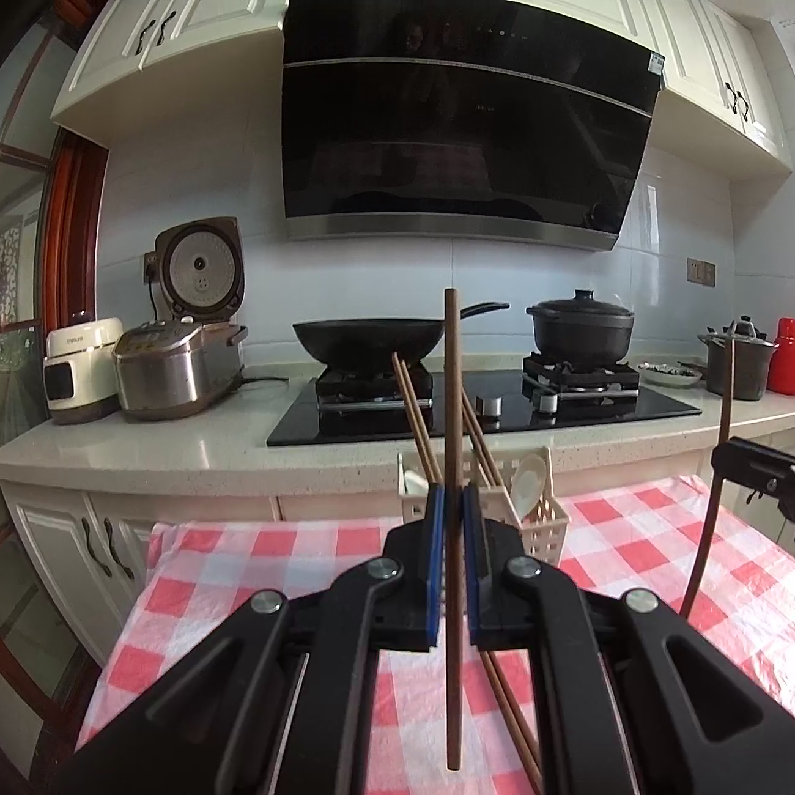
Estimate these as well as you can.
- Measure the black wok near [351, 346] for me, longest side. Use inches. Leave out the unit.
= 9.6
- What distance separates the black pot near [579, 329] from the brown chopstick near [511, 707]? Use inches. Leave out the unit.
= 26.2
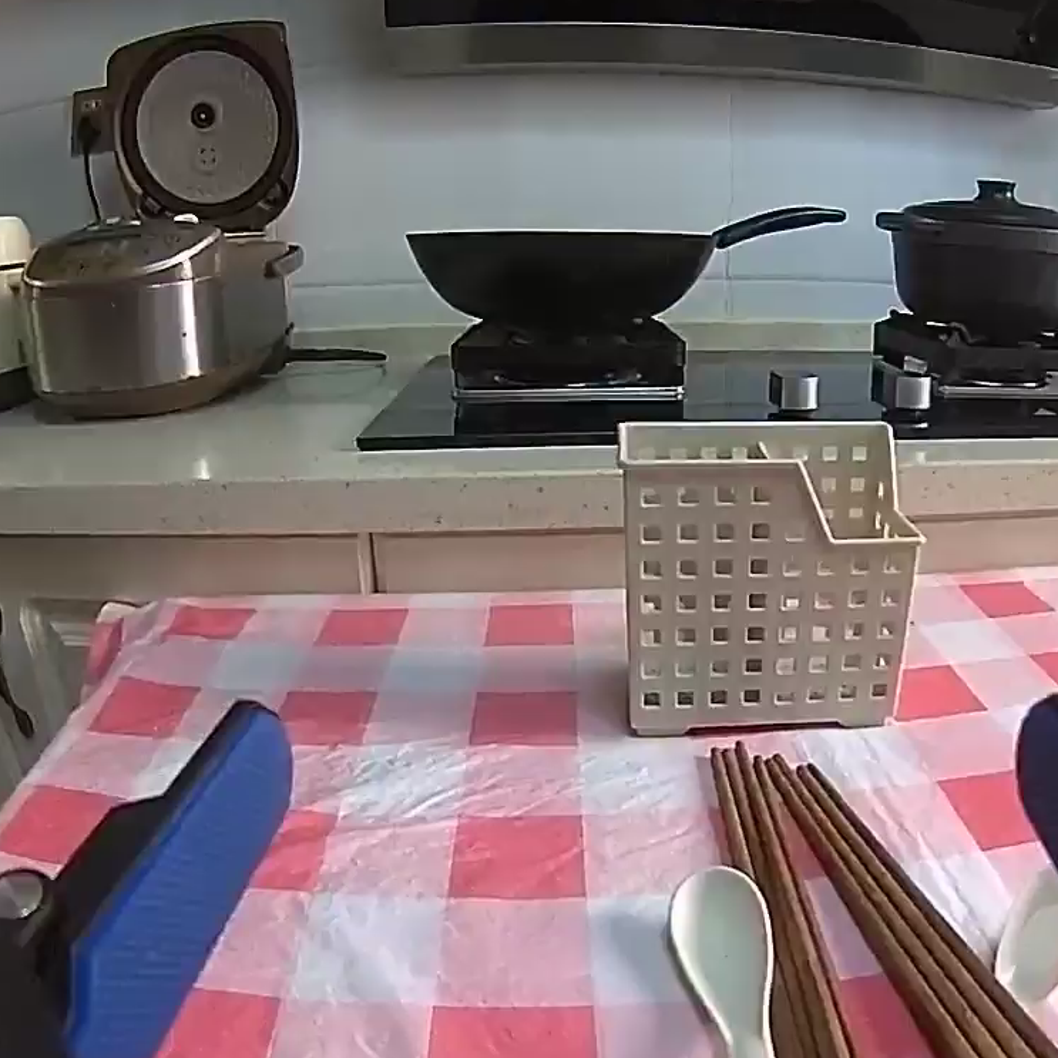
- What distance separates the white spoon near [718, 922] from the basket near [773, 556]? Use inches. Leave out the unit.
= 7.0
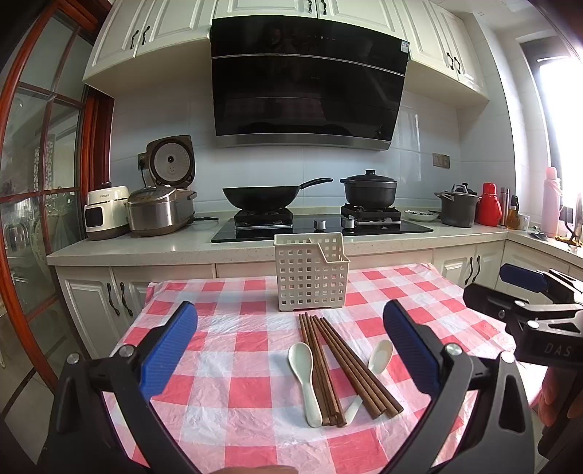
- What distance separates the black wok near [258, 198] from the white spoon near [300, 354]? Use inches. Leave out the unit.
= 22.9
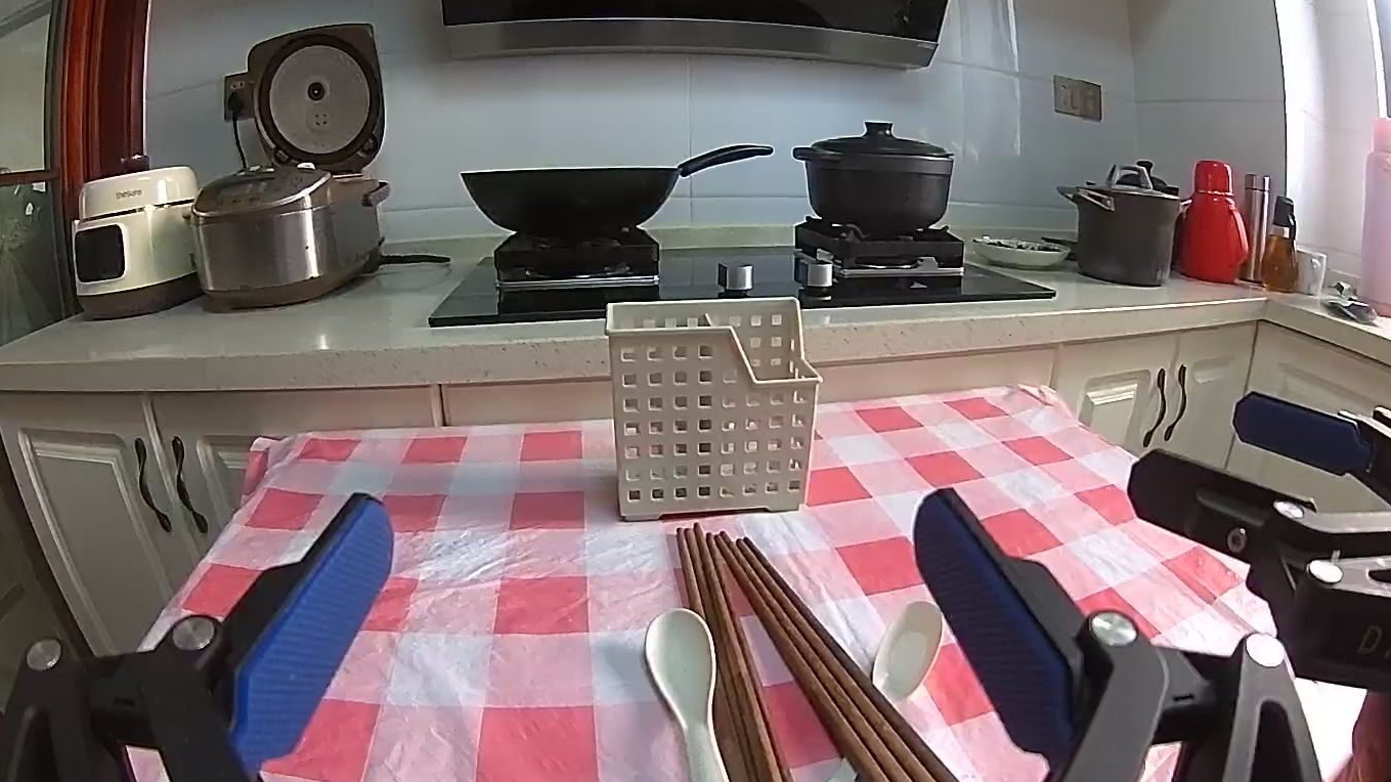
- What distance separates the basket near [716, 384] from the black wok near [603, 200]? Use inches. Leave out the unit.
= 16.5
